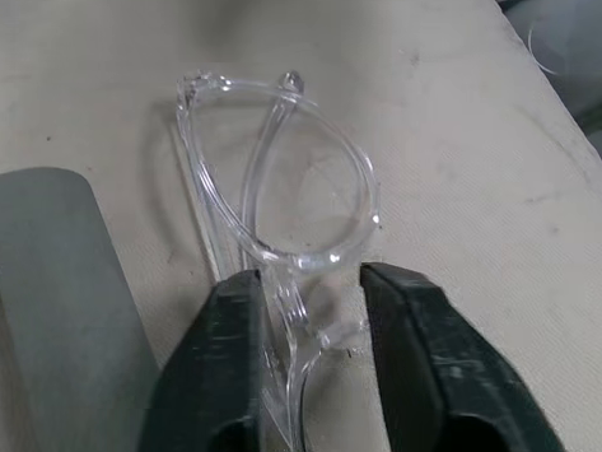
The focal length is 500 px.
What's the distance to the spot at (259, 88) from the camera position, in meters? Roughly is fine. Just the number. 0.13
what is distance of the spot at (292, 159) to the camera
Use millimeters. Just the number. 129
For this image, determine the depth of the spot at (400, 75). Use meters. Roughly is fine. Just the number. 0.14
